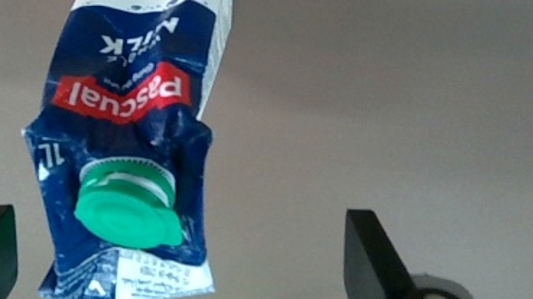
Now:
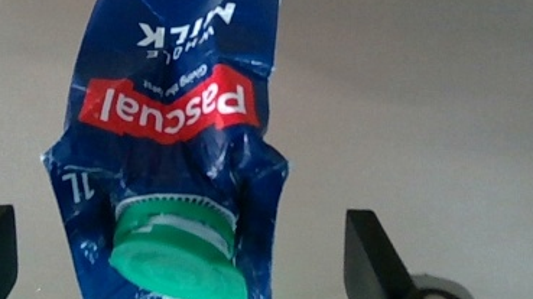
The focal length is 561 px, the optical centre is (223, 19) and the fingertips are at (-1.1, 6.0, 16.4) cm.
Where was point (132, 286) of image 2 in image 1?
[94, 239]
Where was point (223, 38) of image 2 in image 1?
[167, 43]
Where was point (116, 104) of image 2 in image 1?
[81, 94]
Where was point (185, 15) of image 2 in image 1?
[139, 28]
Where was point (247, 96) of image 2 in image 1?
[184, 85]
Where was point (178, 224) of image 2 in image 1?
[128, 178]
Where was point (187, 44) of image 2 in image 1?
[139, 50]
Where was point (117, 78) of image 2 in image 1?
[83, 75]
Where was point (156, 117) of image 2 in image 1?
[113, 105]
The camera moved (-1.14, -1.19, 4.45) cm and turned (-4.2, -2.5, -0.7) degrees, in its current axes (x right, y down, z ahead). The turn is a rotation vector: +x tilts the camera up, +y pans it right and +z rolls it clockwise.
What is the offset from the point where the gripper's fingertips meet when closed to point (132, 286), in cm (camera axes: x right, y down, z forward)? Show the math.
In image 1: (94, 239)
Lens distortion: small
Without the rotation = (94, 239) rotated by (4.2, 2.5, 0.7) degrees = (120, 190)
Parallax in y = 190 - 286 = -96 px
Pixels from centre = 190 - 19 = 171 px
Depth = (focal length · move down - pixels from centre · move ahead) / parallax = (561 · (-1.19) - 171 · 4.45) / (-96) = (-667.59 - 760.95) / (-96) = -1428.54 / (-96) = 14.9 cm
Right of the camera = (x - centre x) · depth / focal length = (132 - 223) · 14.9 / 561 = -2.4 cm
Down from the camera = (y - centre y) · depth / focal length = (286 - 19) · 14.9 / 561 = 7.1 cm
Offset = (right, down, depth) - fingertips = (-2.4, 7.1, 14.9) - (-1.1, 6.0, 16.4) = (-1.3, 1.1, -1.5) cm
Between the fingers? yes
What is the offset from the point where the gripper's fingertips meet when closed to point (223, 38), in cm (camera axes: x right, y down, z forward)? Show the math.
In image 1: (167, 43)
Lens distortion: small
Without the rotation = (167, 43) rotated by (4.2, 2.5, 0.7) degrees = (192, 1)
Parallax in y = 1 - 38 = -37 px
Pixels from centre = 1 - 19 = -18 px
Depth = (focal length · move down - pixels from centre · move ahead) / parallax = (561 · (-1.19) - (-18) · 4.45) / (-37) = (-667.59 - (-80.1)) / (-37) = -587.49 / (-37) = 15.9 cm
Right of the camera = (x - centre x) · depth / focal length = (223 - 223) · 15.9 / 561 = 0.0 cm
Down from the camera = (y - centre y) · depth / focal length = (38 - 19) · 15.9 / 561 = 0.5 cm
Offset = (right, down, depth) - fingertips = (0.0, 0.5, 15.9) - (-1.1, 6.0, 16.4) = (1.1, -5.5, -0.5) cm
Between the fingers? no
